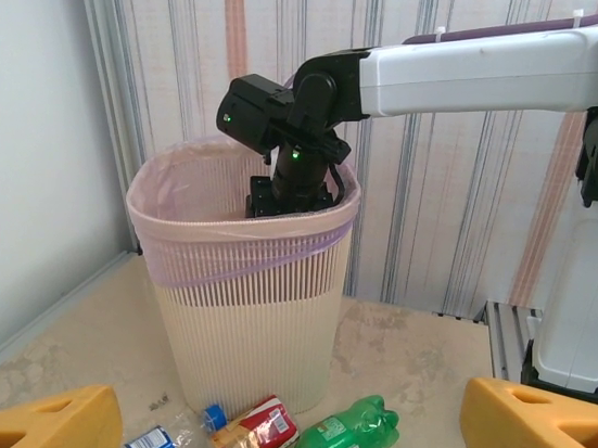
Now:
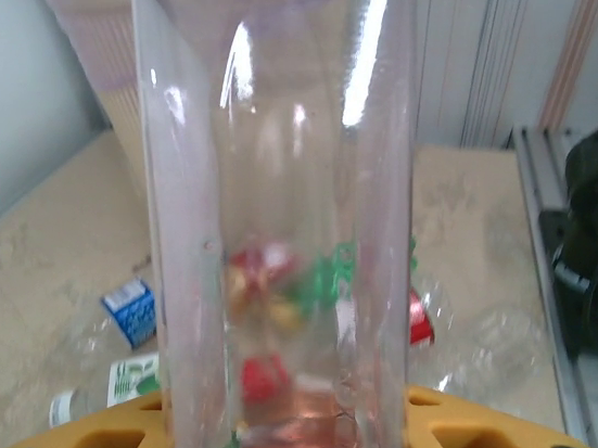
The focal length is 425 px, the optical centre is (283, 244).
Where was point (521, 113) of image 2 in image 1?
[494, 290]
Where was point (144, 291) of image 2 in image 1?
[167, 441]
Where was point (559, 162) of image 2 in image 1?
[524, 340]
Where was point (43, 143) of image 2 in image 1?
[77, 262]
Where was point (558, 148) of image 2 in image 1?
[523, 323]
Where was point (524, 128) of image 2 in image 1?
[496, 302]
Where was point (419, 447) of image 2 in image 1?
on the gripper
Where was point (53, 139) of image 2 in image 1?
[85, 258]
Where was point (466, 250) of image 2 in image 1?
[441, 421]
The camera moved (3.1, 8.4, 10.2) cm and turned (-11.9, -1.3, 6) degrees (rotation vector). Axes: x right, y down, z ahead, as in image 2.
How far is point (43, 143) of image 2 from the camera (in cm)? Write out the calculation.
In image 1: (77, 262)
Lens distortion: small
Without the rotation = (77, 262) rotated by (11.9, 1.3, -6) degrees = (86, 195)
Shift in y = 195 - 143 = 52 px
Pixels from centre = 195 - 244 = -49 px
Depth = (focal length * move down - pixels from centre * move ahead) / shift = (425 * 8.4 - (-49) * 10.2) / 52 = (3570 - (-499.8)) / 52 = 4069.8 / 52 = 78.3 cm
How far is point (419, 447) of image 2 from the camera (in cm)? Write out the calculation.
In image 1: it moves with the camera, so can't triangulate
Estimated depth ≈ 6.3 cm
